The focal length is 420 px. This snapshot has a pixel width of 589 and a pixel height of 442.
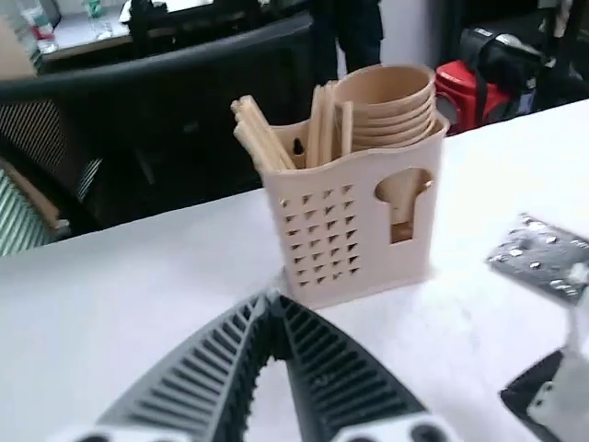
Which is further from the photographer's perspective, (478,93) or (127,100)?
(478,93)

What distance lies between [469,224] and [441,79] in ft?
3.934

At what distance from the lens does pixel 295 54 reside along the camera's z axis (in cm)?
50.0

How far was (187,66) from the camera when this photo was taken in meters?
0.477

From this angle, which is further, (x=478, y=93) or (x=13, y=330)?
(x=478, y=93)

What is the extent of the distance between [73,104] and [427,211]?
41.9 centimetres

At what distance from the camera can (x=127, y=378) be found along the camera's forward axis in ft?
1.127

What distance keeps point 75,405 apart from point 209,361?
1.003 feet

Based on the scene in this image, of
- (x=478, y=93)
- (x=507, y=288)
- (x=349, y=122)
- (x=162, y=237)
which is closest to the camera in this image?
(x=349, y=122)

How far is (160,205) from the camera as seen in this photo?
0.699 m

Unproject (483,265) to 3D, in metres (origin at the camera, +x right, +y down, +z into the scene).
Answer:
(0.177, 0.045, 0.375)

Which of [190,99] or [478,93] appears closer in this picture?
[190,99]

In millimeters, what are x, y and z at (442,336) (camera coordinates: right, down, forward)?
(124, 96, 332)

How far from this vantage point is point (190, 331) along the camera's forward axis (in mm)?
365

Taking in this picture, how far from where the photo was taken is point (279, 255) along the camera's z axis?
0.428m

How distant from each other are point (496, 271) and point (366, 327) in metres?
0.129

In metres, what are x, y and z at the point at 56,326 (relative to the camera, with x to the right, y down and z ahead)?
(-0.215, 0.104, 0.394)

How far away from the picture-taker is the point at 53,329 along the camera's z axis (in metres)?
0.392

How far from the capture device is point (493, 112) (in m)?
1.407

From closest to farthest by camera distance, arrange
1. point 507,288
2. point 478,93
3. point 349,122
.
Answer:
point 349,122
point 507,288
point 478,93

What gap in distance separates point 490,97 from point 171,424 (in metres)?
1.533

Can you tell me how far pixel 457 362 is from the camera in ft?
1.037

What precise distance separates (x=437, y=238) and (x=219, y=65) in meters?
0.309
